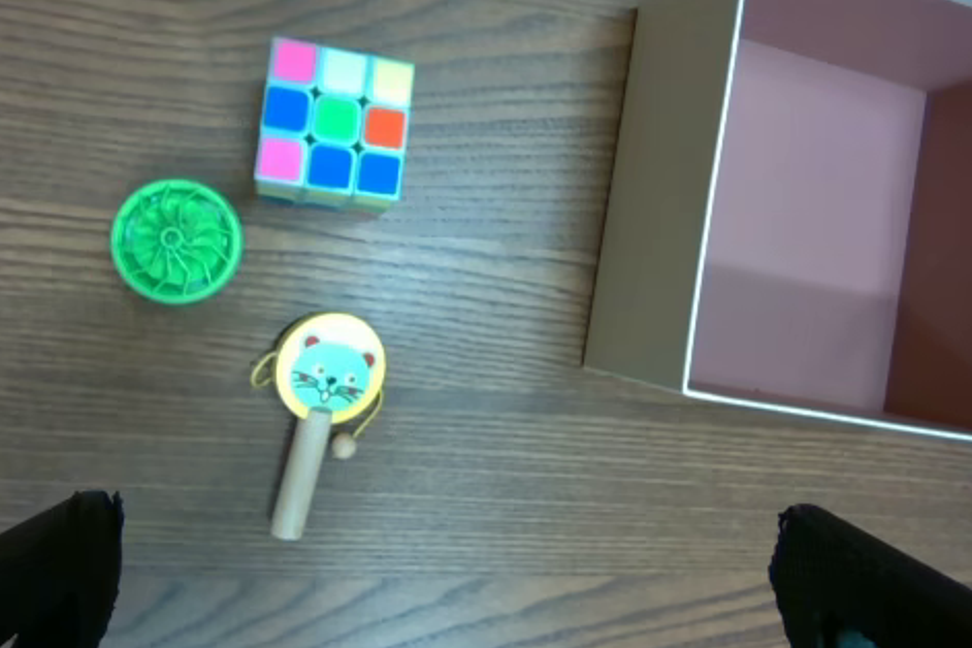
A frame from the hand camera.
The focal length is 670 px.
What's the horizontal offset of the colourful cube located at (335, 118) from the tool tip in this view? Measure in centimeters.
4.4 cm to the left
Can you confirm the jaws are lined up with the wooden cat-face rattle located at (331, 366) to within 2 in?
No
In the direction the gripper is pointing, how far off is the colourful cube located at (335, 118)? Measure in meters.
Approximately 0.188 m
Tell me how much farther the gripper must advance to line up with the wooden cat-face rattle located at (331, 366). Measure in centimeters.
Approximately 18.0 cm
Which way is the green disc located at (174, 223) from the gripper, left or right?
Left
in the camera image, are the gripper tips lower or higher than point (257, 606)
Higher
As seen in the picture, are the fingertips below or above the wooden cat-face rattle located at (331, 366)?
Below
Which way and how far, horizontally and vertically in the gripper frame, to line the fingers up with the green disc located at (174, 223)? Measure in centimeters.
11.3 cm to the left, 2.5 cm down
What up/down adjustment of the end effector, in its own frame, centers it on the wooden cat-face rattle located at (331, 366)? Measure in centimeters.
8.9 cm down
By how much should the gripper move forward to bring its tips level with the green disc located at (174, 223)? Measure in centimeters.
Approximately 18.8 cm
